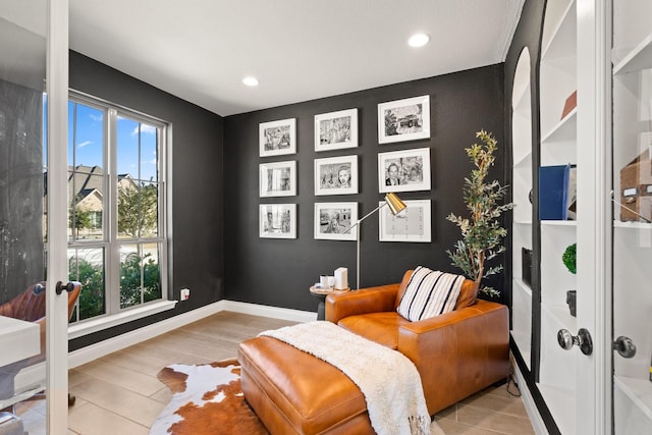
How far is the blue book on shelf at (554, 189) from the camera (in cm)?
151.0
